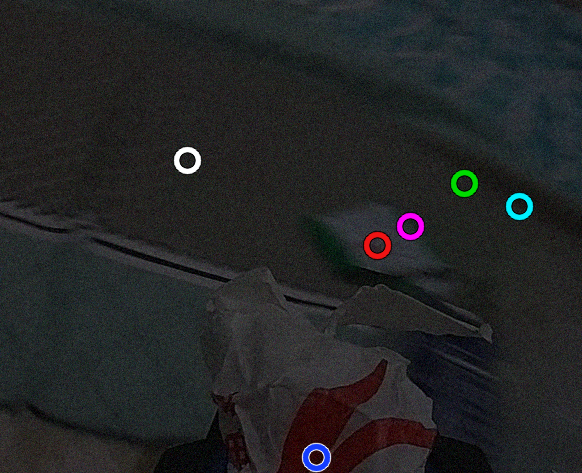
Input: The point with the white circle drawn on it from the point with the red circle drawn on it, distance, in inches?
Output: roughly 4.6 inches
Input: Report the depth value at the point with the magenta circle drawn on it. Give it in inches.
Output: roughly 12.5 inches
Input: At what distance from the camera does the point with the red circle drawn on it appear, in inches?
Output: roughly 11.2 inches
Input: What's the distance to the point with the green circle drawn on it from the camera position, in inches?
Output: roughly 15.9 inches
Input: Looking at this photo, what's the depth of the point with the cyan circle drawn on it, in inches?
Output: roughly 16.9 inches
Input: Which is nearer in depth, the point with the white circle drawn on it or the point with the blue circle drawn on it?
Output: the point with the blue circle drawn on it
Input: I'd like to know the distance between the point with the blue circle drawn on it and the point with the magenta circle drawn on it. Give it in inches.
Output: roughly 9.7 inches
